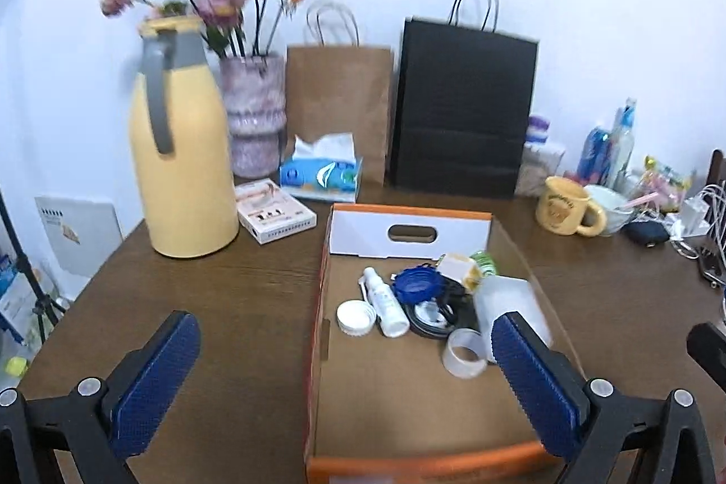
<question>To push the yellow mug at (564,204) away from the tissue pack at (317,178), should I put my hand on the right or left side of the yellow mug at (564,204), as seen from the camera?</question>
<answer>Left</answer>
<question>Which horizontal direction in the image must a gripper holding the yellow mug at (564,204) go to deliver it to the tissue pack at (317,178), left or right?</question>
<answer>Left</answer>
